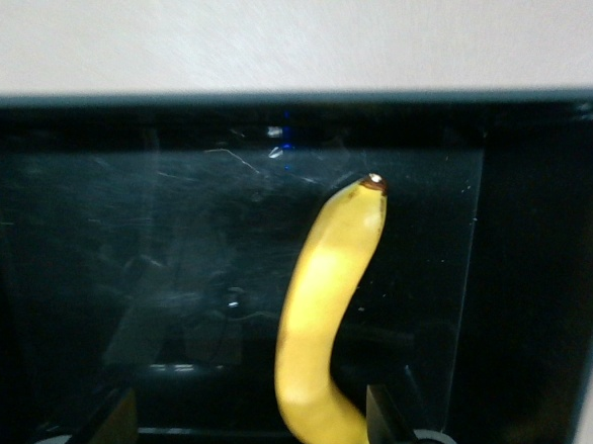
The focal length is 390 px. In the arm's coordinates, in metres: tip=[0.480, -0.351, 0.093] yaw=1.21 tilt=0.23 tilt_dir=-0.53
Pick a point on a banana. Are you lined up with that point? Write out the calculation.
Banana: at (321, 324)
Where the gripper would land: (268, 294)
Offset right in the picture ≈ 0.032 m
Offset up in the picture ≈ -0.001 m
Picture right, in the arm's axes = (cos(yaw), sin(yaw)) = (cos(1.21), sin(1.21)) = (0.353, 0.936)
Picture up, in the arm's axes = (-sin(yaw), cos(yaw)) = (-0.936, 0.353)
Move = offset right * picture right + offset up * picture up = 0.032 * (0.353, 0.936) + (-0.001) * (-0.936, 0.353) = (0.012, 0.030) m
Target = tip + move = (0.480, -0.351) + (0.012, 0.030) = (0.492, -0.321) m
Length of the move = sqrt(0.012^2 + 0.030^2) = 0.032 m
Lined up (within 0.02 m)? 0.032 >= 0.02, so no
